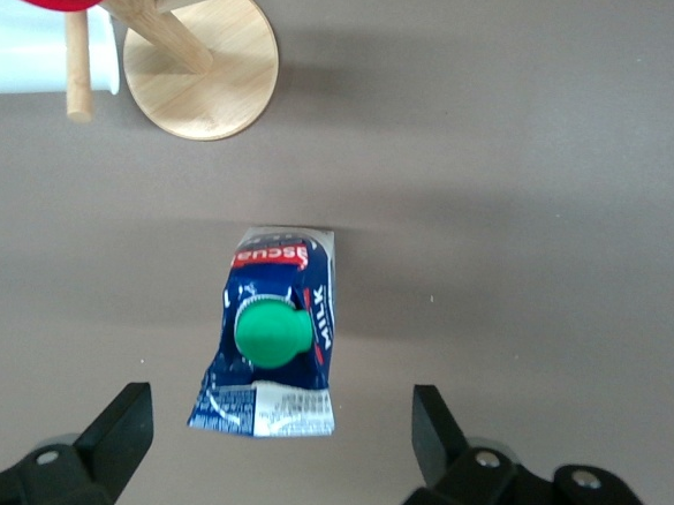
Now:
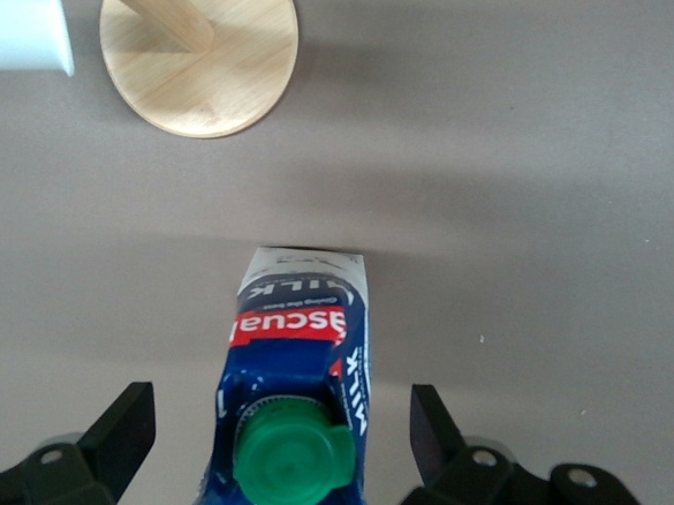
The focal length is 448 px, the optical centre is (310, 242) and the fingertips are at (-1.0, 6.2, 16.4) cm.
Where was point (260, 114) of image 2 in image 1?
[250, 121]
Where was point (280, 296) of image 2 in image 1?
[265, 243]
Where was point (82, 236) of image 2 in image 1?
[107, 221]
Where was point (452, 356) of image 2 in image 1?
[406, 314]
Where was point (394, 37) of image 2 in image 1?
[353, 59]
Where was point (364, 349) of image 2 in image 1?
[328, 289]
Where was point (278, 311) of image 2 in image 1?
[262, 248]
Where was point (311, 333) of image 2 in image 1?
[284, 259]
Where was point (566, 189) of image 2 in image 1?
[490, 176]
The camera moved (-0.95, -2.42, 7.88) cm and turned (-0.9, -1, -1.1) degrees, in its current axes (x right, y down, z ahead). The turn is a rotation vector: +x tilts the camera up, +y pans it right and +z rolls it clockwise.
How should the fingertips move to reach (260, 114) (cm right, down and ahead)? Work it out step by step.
Match in image 1: (250, 121)
Lens distortion: small
Corrected for the turn = (250, 121) rotated by (0.9, 1, 1.1) degrees = (260, 113)
Disparity in y = 113 − 114 = -1 px, too small to triangulate
Depth by eye ≈ 28.8 cm
Right of the camera = (x − centre x) × depth / focal length = (260 − 310) × 28.8 / 448 = -3.2 cm
Down from the camera = (y − centre y) × depth / focal length = (114 − 242) × 28.8 / 448 = -8.2 cm
From the fingertips = (right, down, depth) − fingertips = (-3.2, -8.2, 28.8) − (-1.0, 6.2, 16.4) = (-2.2, -14.4, 12.4) cm
Would closing now pinch that exact spot? no
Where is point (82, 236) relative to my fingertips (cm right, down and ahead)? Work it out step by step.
Match in image 1: (107, 221)
Lens distortion: small
Corrected for the turn = (107, 221) rotated by (0.9, 1, 1.1) degrees = (117, 210)
Disparity in x = 117 − 82 = 35 px
Pixels from centre = 117 − 310 = -193 px
Depth = (focal length × move right − pixels from centre × move ahead) / disparity = (448 × (-0.95) − (-193) × 7.88) / 35 = (-425.6 − (-1520.84)) / 35 = 1095.24 / 35 = 31.3 cm
Right of the camera = (x − centre x) × depth / focal length = (82 − 310) × 31.3 / 448 = -15.9 cm
Down from the camera = (y − centre y) × depth / focal length = (236 − 242) × 31.3 / 448 = -0.4 cm
From the fingertips = (right, down, depth) − fingertips = (-15.9, -0.4, 31.3) − (-1.0, 6.2, 16.4) = (-14.9, -6.6, 14.9) cm
Would closing now pinch that exact spot? no
